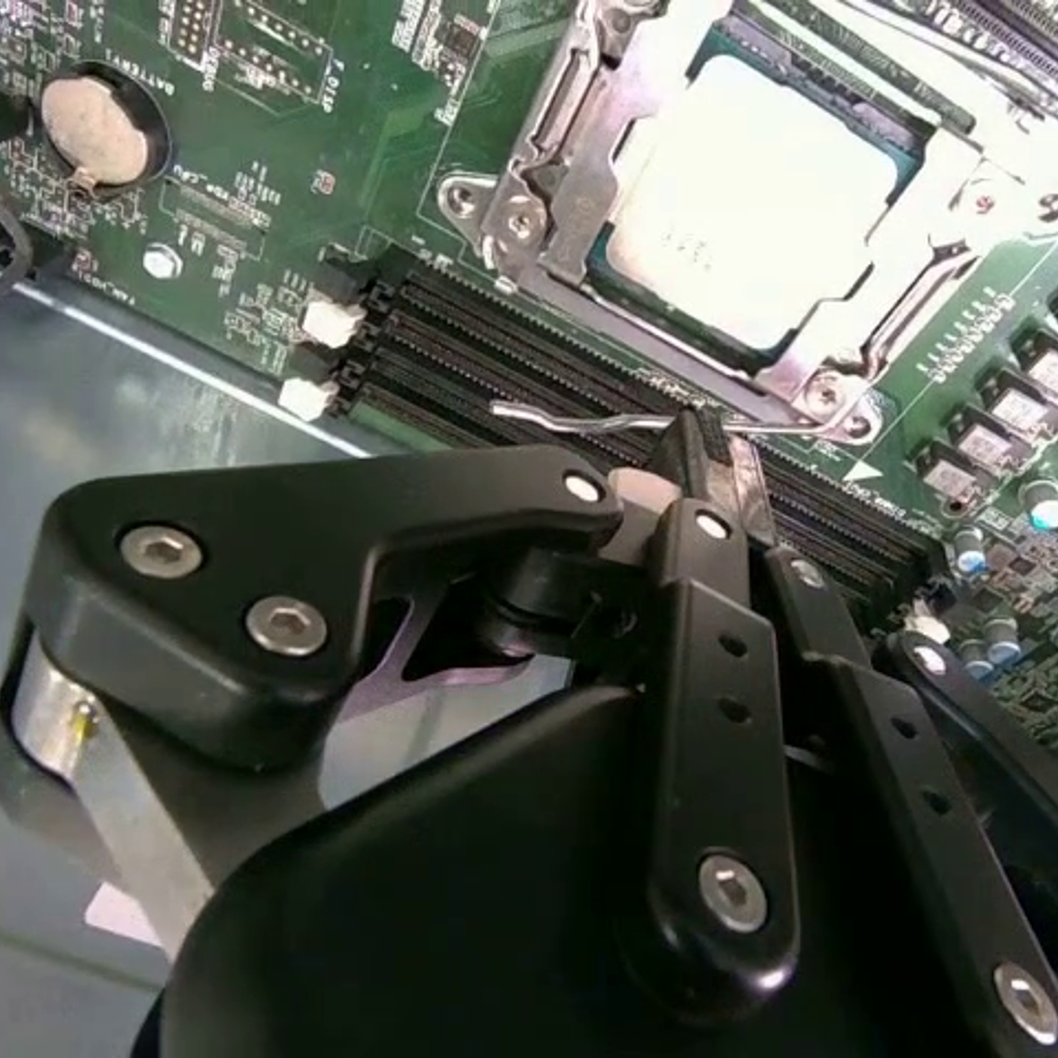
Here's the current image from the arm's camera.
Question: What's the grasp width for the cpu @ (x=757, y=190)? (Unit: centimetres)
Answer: Roughly 4.6 centimetres

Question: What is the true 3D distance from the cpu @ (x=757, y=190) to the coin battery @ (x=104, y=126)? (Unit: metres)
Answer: Roughly 0.124 metres

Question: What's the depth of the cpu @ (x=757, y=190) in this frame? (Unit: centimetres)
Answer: Roughly 15.5 centimetres

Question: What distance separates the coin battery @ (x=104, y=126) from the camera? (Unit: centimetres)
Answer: Roughly 16.4 centimetres

